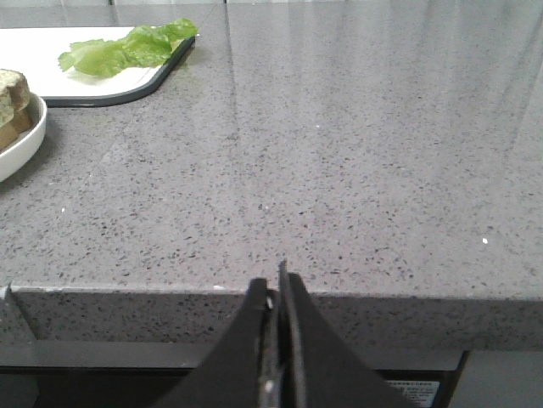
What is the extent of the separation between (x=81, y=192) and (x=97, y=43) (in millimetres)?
230

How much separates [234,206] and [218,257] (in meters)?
0.042

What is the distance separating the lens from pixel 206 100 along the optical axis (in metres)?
0.366

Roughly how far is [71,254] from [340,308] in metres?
0.133

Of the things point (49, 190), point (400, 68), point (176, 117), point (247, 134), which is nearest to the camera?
point (49, 190)

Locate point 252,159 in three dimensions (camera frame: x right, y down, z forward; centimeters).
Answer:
(-1.1, -2.3, 28.0)

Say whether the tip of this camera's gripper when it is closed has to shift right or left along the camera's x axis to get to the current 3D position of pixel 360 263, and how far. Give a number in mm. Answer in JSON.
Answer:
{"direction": "right", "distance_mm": 40}

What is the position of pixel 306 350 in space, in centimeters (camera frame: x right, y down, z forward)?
(0.7, 2.9, 7.7)

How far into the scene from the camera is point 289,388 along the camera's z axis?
8.6 cm

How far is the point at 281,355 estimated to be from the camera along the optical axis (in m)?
0.100

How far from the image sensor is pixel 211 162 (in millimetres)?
278

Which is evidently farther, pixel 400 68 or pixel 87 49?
pixel 400 68

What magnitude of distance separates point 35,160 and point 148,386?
0.557 feet

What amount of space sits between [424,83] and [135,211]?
11.25 inches

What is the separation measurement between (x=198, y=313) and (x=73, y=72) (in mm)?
324

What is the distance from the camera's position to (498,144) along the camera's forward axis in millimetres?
287

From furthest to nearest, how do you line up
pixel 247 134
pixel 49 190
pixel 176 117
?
pixel 176 117 > pixel 247 134 > pixel 49 190

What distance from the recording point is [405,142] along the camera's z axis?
29.4 centimetres

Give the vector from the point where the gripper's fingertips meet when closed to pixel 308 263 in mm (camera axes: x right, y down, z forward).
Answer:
(16, 1, 82)

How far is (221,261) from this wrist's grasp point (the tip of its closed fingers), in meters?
0.089

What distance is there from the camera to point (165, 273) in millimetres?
196

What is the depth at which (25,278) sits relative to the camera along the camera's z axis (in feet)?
0.643

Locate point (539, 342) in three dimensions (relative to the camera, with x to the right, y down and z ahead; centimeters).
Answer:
(12.3, 6.7, 19.2)

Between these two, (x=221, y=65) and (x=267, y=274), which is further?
(x=221, y=65)

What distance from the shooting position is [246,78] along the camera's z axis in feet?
1.337

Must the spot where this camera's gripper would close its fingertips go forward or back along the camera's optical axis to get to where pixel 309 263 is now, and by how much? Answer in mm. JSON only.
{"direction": "forward", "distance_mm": 82}
